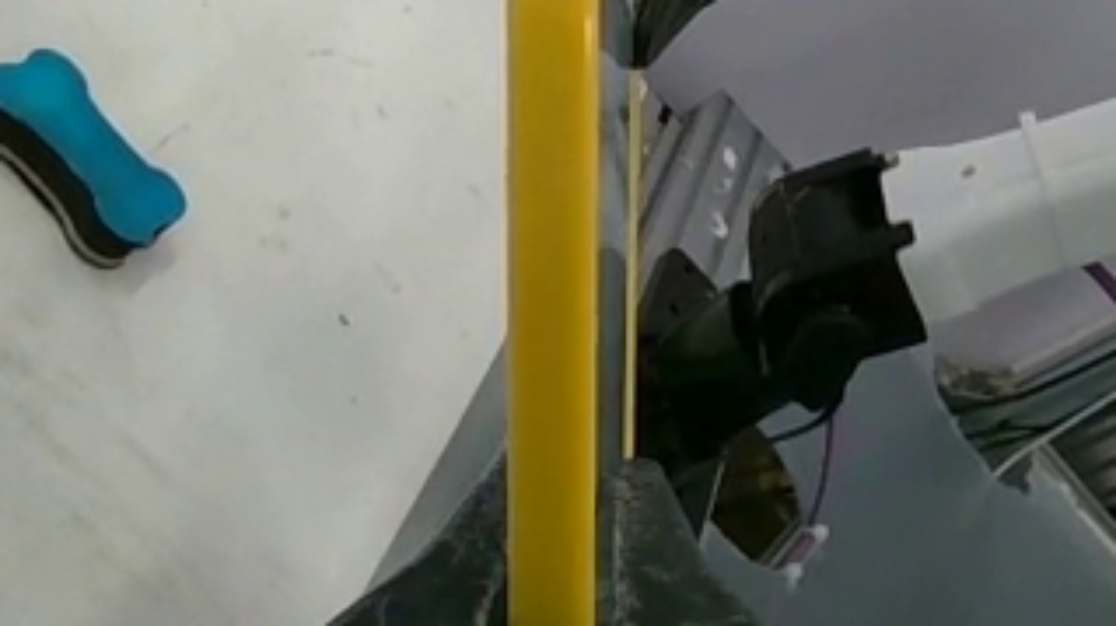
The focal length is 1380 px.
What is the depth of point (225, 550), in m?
0.44
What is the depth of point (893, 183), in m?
0.59
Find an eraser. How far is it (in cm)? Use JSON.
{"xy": [33, 113], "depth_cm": 44.1}
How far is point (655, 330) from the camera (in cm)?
67.2
